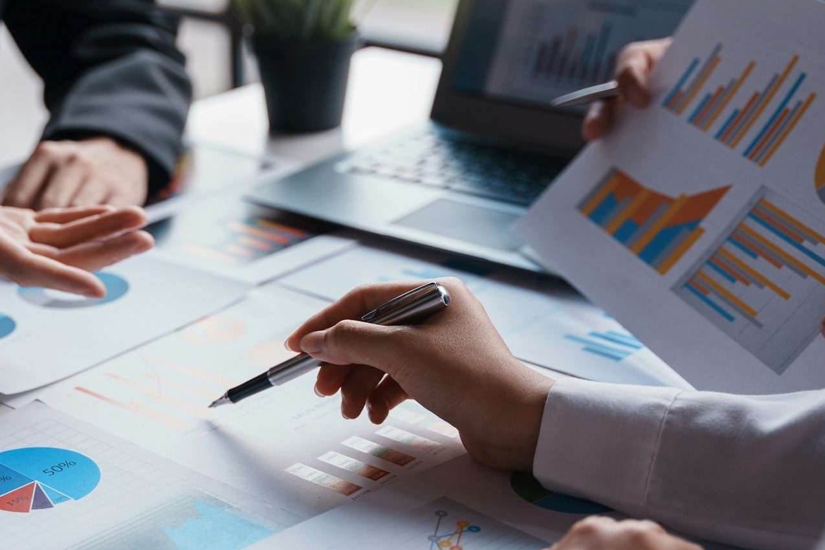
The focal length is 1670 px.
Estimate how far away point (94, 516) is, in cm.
75.9
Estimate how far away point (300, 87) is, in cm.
127.0
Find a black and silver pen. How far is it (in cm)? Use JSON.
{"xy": [380, 316], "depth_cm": 82.0}
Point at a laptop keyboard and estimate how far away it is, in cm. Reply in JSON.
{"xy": [454, 168], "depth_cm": 117.1}
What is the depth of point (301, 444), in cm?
81.7
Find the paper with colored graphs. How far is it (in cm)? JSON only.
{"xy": [30, 321], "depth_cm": 95.3}
